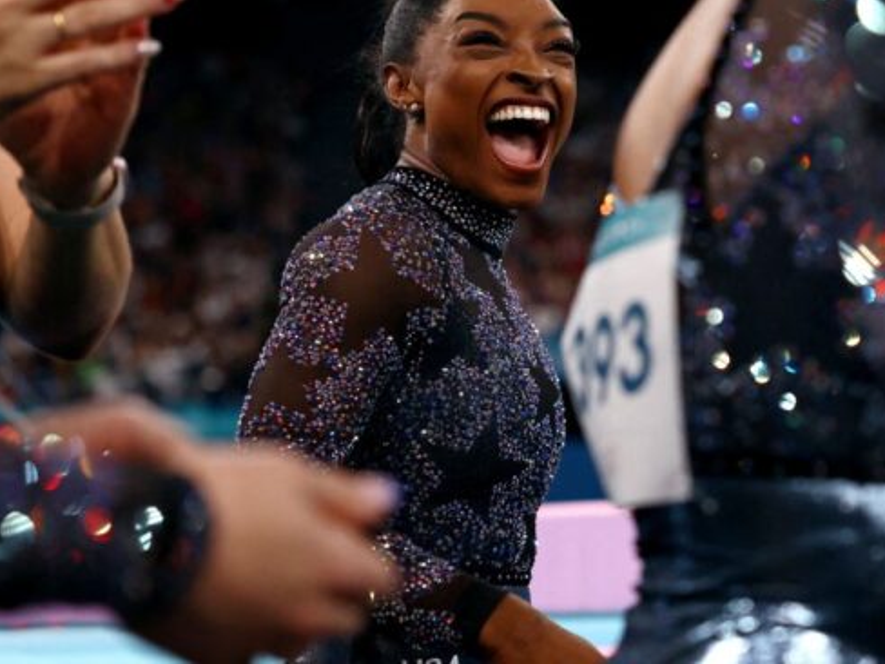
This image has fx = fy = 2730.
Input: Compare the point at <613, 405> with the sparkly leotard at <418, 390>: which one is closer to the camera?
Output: point at <613, 405>
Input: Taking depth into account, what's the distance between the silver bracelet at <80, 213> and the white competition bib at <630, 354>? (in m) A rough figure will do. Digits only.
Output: 0.5
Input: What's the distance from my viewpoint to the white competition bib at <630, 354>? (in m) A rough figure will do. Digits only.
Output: 1.7
